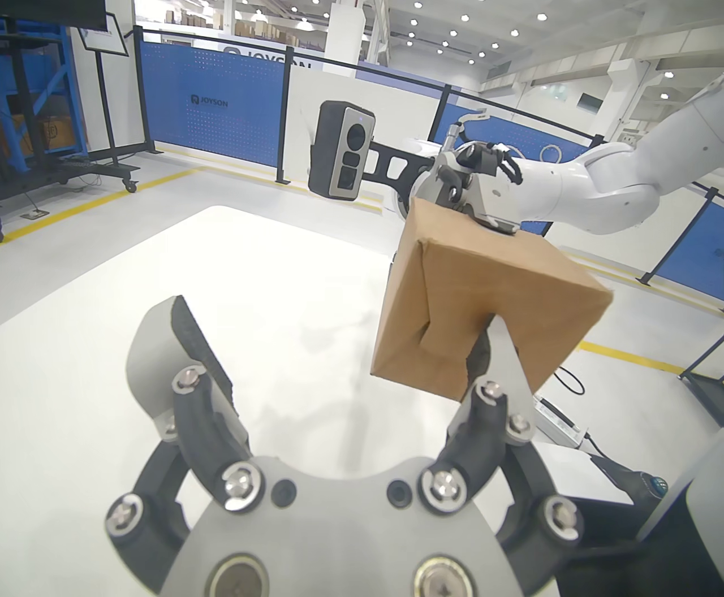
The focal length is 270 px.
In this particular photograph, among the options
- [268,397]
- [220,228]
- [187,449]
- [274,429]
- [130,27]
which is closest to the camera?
[187,449]

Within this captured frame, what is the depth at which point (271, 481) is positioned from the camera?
0.202 feet

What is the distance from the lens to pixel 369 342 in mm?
392

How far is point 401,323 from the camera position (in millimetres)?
127

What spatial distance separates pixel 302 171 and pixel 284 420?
305.7 centimetres

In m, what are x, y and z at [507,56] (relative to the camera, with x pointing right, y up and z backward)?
(2.961, 4.523, -4.595)

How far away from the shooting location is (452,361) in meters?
0.134

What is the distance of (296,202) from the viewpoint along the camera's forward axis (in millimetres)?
2633

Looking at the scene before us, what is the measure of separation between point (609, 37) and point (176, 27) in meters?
5.803

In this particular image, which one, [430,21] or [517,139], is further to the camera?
[430,21]

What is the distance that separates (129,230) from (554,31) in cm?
646.5

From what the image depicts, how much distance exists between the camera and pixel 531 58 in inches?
171.56

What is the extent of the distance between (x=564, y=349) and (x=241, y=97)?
10.965 ft

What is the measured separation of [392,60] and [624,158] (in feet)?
20.506

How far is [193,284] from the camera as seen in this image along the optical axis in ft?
1.296

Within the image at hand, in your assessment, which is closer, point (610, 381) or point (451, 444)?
point (451, 444)

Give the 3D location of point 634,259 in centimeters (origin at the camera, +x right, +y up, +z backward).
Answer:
(325.8, 49.8, -284.2)

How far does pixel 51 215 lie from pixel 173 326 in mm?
2377

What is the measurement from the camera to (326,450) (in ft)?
0.845

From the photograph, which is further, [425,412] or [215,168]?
[215,168]

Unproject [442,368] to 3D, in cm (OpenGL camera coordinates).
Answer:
(4.9, -3.3, -13.8)

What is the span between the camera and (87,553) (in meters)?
0.156

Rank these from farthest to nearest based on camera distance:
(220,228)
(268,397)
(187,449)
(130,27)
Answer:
1. (130,27)
2. (220,228)
3. (268,397)
4. (187,449)
